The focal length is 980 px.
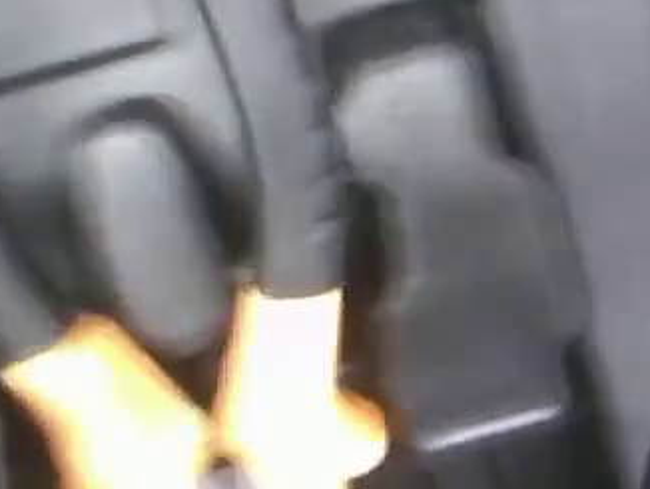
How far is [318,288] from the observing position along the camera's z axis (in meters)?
0.13

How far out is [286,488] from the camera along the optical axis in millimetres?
139

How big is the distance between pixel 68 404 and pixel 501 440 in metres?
0.06

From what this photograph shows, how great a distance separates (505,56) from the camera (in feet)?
0.41

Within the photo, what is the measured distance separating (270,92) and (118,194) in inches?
1.04

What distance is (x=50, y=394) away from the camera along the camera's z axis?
13.7 centimetres

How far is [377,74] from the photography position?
0.413 feet

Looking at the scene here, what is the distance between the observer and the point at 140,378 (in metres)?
0.14

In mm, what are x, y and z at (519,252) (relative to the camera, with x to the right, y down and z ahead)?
(25, 1, 130)

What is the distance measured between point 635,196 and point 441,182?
2.5 cm

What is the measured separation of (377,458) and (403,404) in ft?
0.04

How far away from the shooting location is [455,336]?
0.13 metres

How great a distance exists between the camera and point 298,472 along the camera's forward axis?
0.14m

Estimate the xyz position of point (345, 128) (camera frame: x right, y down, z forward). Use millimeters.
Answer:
(3, -15, 127)

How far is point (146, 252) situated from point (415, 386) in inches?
1.64

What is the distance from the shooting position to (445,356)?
0.13 metres

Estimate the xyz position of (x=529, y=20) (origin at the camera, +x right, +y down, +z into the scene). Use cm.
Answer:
(2.6, -2.8, 12.5)
